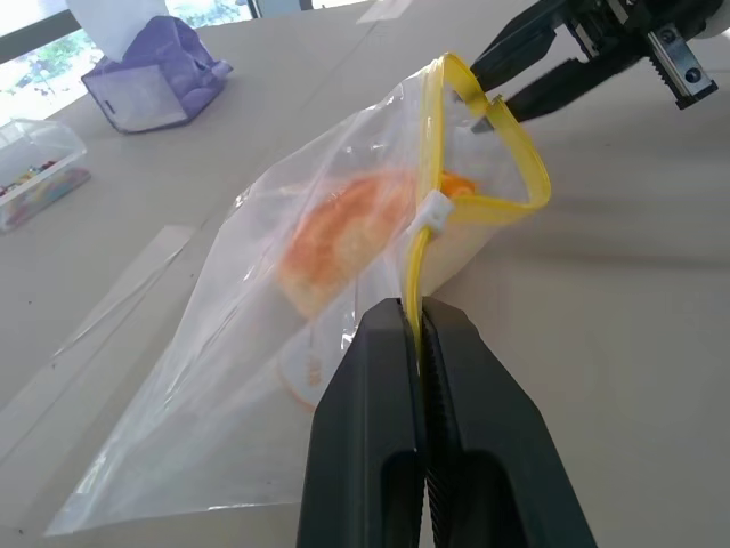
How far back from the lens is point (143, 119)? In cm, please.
44.5 centimetres

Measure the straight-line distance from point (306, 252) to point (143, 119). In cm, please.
34.9 centimetres

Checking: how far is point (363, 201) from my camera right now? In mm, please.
189 millimetres

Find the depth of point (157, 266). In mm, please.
276 millimetres

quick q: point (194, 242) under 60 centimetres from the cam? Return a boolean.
true

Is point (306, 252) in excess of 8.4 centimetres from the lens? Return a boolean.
true

